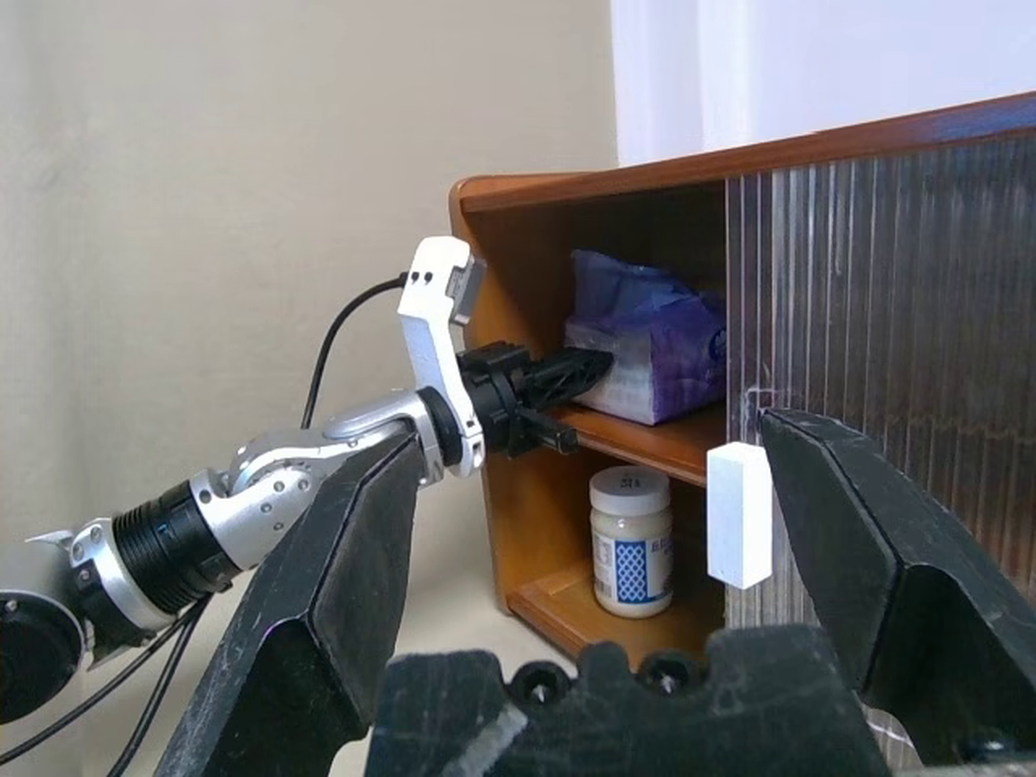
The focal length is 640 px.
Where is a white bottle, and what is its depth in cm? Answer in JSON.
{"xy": [632, 518], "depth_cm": 40.6}
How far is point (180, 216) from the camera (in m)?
0.674
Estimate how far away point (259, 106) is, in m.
0.695
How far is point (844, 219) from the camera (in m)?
0.246
